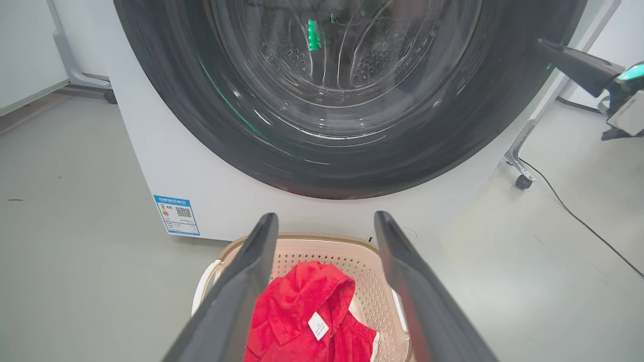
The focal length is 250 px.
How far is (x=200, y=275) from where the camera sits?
17.02 inches

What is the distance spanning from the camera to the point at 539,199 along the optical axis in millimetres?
765

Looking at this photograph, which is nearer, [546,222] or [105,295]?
[105,295]

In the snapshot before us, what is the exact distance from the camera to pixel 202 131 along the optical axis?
28.9 centimetres

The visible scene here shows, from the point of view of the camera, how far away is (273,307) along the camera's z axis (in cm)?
33.7

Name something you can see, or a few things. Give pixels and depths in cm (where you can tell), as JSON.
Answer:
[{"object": "black cable", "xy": [591, 230]}, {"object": "washing machine", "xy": [226, 196]}, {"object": "basket", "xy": [373, 291]}, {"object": "wheeled stand leg", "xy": [525, 172], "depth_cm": 79.9}]

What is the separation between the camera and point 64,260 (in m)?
0.382

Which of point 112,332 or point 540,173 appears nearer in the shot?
point 112,332

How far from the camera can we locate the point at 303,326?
1.050 feet

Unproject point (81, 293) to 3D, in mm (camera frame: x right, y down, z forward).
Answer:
(-375, 186, 358)

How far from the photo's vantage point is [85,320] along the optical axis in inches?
13.28

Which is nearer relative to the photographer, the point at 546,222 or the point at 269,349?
the point at 269,349

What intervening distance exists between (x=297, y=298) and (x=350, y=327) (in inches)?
3.70

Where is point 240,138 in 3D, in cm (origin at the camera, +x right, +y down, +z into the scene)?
(-10.0, -4.3, 30.0)

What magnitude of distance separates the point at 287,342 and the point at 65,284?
365 millimetres

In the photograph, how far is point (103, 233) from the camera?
433 mm

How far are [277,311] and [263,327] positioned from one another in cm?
2.6

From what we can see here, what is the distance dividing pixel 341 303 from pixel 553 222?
74.8 cm
